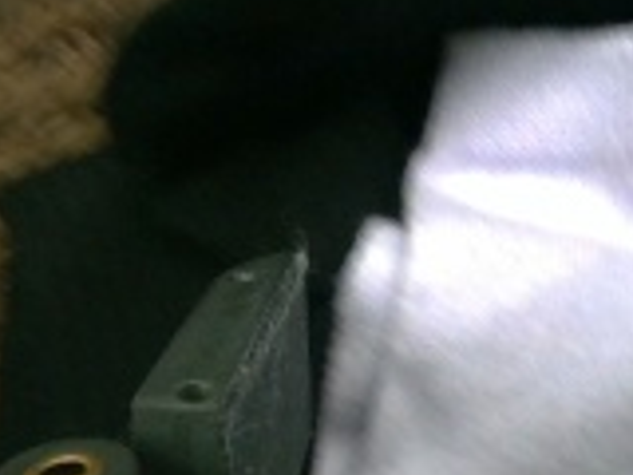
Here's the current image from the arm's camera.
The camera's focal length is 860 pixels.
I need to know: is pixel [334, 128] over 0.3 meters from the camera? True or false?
False
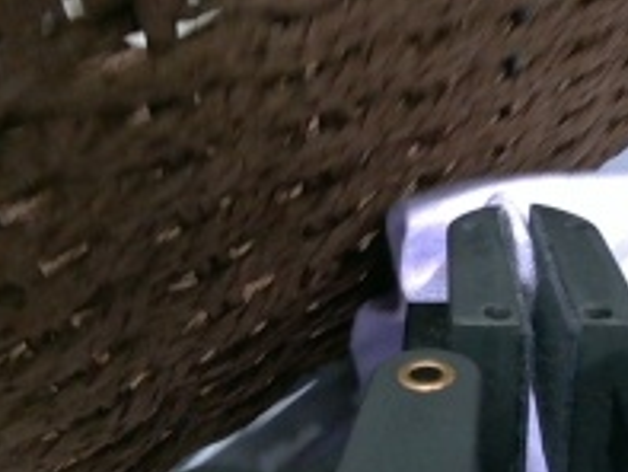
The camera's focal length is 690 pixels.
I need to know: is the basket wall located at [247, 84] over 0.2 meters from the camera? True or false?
False
